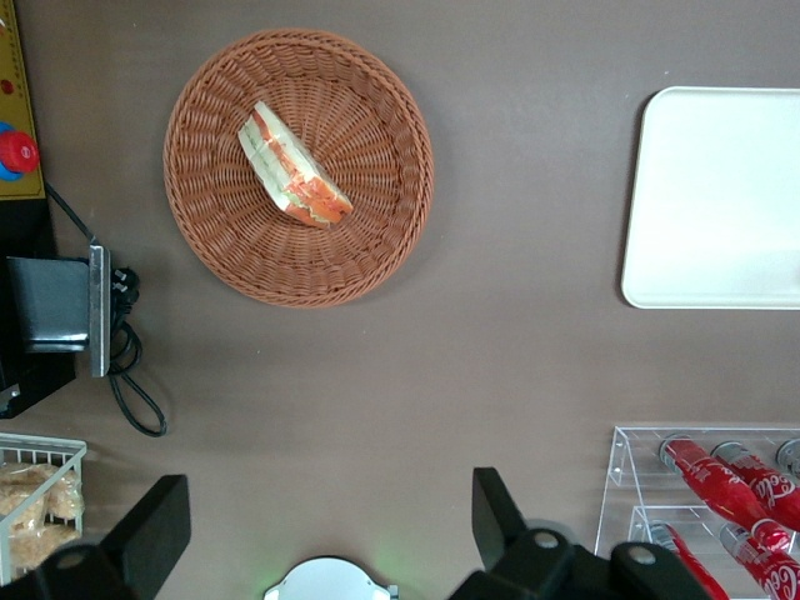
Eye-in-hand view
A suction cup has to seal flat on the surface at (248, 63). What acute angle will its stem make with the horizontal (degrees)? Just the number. 30
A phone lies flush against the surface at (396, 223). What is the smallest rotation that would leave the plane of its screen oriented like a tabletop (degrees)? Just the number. 52
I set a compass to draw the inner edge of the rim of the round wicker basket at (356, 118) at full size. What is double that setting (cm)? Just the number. 27.4
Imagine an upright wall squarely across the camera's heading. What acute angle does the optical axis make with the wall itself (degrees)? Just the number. 14
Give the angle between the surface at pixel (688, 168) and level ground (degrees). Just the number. 0
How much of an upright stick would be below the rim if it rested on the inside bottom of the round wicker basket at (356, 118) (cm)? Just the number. 4.3
